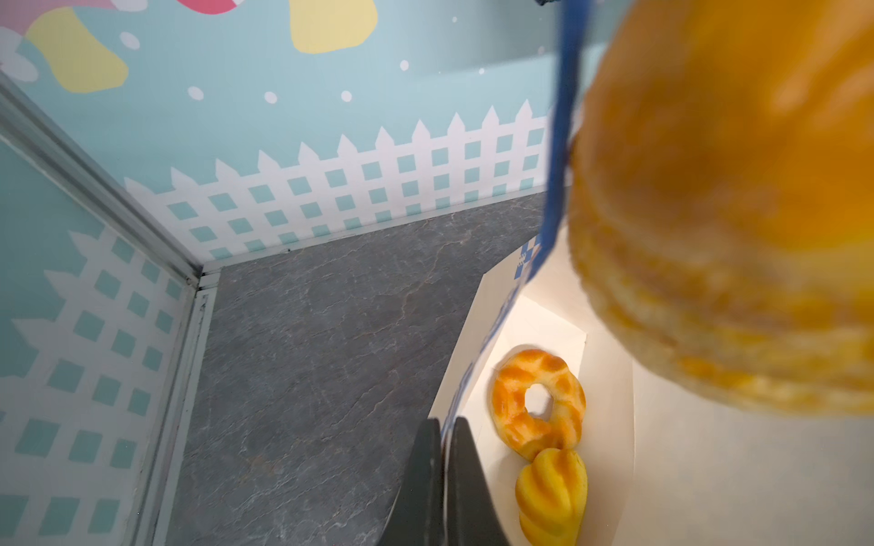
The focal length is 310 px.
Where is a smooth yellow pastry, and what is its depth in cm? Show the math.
Location: (553, 480)
Opposite edges: (516, 497), (586, 497)
Span in the image = 586 - 516 = 70 px
Real span: about 6.0 cm
Distance = focal length * real span / span in the image = 310 * 6.0 / 70 = 26.6 cm
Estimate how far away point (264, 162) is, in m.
0.460
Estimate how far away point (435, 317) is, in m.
0.456
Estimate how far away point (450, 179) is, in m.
0.576
